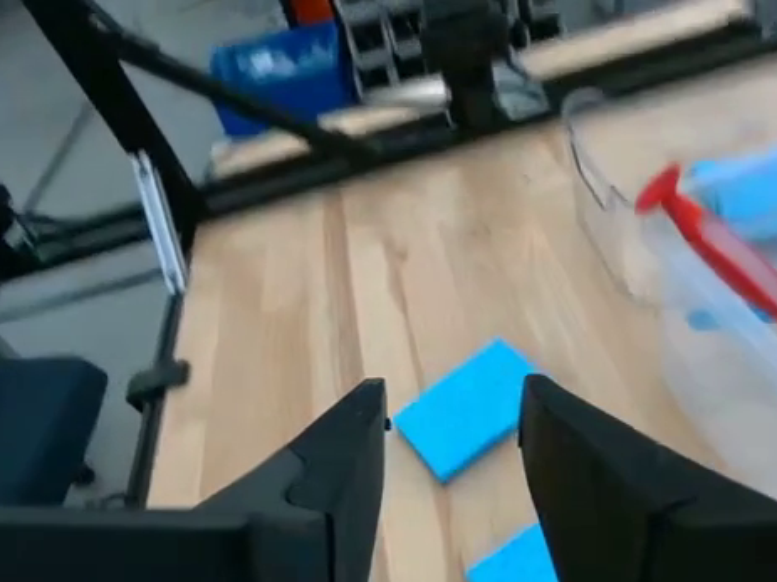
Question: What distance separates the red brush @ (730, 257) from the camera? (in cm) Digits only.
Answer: 27.0

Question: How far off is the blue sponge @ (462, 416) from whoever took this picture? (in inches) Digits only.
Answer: 15.0

